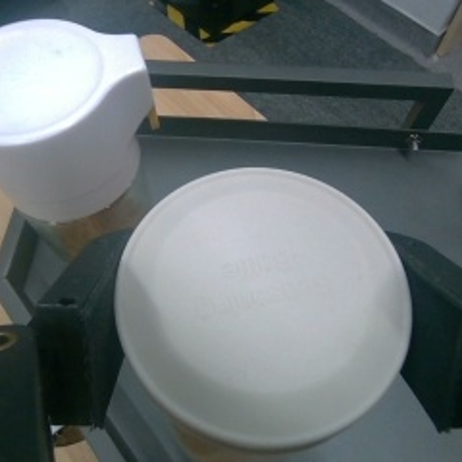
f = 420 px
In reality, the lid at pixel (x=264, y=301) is 59 millimetres wide.
